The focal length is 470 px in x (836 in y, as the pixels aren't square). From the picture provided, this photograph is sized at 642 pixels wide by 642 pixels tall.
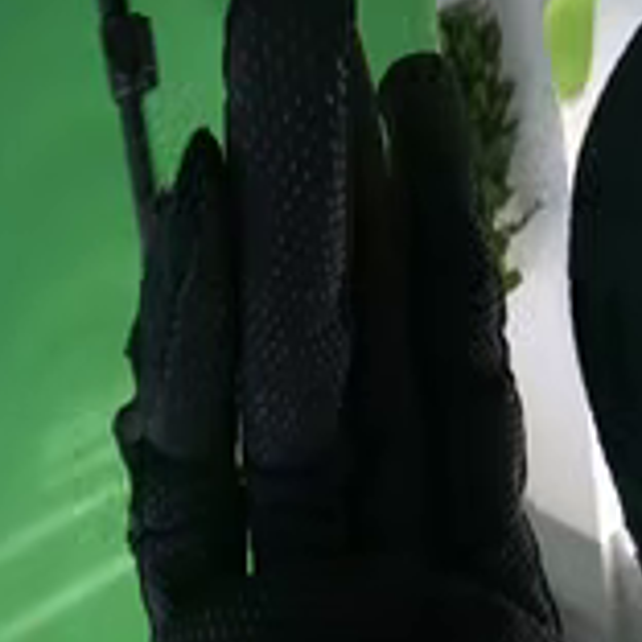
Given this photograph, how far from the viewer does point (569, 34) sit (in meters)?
2.56

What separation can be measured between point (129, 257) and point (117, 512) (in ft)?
1.14

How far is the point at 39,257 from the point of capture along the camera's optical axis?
1.06 meters

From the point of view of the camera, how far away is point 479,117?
2.81 meters

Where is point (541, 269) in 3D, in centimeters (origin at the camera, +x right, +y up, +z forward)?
(137.6, 18.1, 283.9)

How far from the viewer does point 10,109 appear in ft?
3.38

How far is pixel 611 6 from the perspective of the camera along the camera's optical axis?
2.47 m

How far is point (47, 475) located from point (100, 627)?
239mm

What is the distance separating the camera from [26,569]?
41.39 inches

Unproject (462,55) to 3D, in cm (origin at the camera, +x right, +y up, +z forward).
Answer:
(85.2, 89.3, 276.1)

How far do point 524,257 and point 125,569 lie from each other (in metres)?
2.58

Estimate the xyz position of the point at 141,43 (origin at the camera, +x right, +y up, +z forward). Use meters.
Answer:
(-0.129, 0.113, 0.343)

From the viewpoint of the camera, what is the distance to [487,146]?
9.370 ft

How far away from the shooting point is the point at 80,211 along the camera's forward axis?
3.581 ft

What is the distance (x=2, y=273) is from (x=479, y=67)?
2545 mm

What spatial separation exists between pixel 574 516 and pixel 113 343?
2843 mm

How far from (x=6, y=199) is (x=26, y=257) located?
7.7 cm

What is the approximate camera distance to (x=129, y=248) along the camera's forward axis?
3.741 feet
